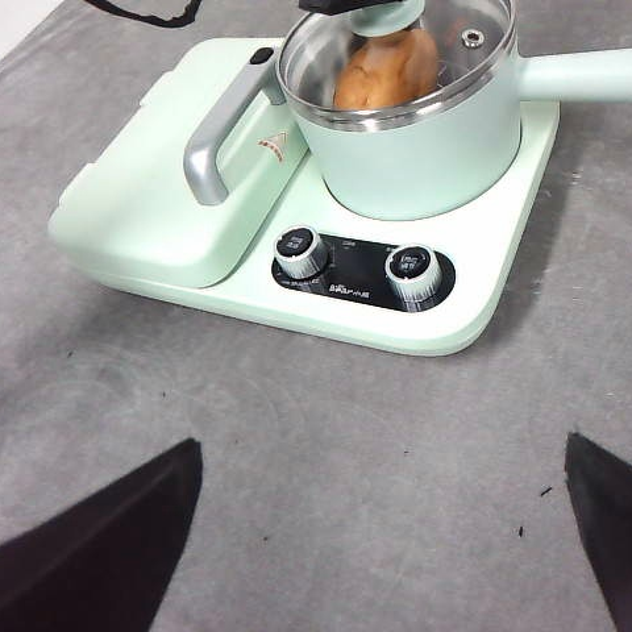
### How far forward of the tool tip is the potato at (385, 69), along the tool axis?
about 30.3 cm

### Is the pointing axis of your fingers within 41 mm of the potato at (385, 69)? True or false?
false

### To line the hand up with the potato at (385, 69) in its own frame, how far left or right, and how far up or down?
0.1 cm right / 8.0 cm up

